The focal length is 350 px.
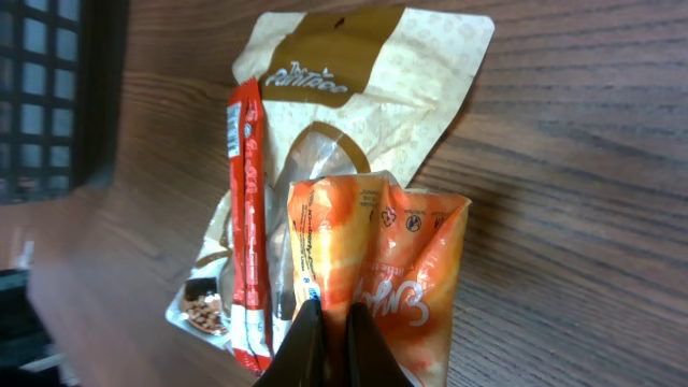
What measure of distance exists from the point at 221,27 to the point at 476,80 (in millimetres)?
203

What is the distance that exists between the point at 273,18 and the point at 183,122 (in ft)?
0.424

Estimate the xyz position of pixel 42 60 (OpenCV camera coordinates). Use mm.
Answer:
(-269, -118, 311)

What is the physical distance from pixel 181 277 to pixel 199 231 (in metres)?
0.053

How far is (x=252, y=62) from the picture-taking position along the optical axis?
209 millimetres

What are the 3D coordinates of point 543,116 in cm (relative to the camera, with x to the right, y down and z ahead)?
(8.0, -3.0, 13.8)

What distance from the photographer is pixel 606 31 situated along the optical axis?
12.5 cm

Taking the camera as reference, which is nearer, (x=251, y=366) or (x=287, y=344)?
(x=287, y=344)

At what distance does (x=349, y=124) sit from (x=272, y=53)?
0.082m

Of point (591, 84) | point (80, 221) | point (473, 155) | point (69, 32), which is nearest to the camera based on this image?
point (591, 84)

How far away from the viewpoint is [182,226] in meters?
0.302

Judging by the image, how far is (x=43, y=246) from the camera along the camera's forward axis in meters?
0.574

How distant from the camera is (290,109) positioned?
17.8cm

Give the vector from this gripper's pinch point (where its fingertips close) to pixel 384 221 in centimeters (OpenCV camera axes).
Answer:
(1.2, -2.6, 0.5)

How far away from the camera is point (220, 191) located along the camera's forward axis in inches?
10.51

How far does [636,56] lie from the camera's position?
120mm

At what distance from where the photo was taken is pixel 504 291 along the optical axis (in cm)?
14.7

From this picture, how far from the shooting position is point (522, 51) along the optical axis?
142mm

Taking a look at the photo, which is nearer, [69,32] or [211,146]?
[211,146]

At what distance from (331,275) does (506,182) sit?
0.319 feet

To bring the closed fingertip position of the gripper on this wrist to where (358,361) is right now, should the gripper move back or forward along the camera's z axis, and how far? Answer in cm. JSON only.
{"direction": "back", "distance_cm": 3.2}

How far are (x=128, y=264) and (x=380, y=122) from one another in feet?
1.139

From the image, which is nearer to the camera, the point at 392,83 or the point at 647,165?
the point at 647,165

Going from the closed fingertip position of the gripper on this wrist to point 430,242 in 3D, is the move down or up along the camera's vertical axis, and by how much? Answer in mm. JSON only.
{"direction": "up", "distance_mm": 20}

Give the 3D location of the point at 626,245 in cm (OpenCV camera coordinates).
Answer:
(10.1, 1.9, 12.3)

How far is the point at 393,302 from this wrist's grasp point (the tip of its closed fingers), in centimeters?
1.7

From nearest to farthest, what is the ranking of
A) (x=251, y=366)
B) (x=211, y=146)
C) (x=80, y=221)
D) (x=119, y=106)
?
(x=251, y=366) → (x=211, y=146) → (x=119, y=106) → (x=80, y=221)
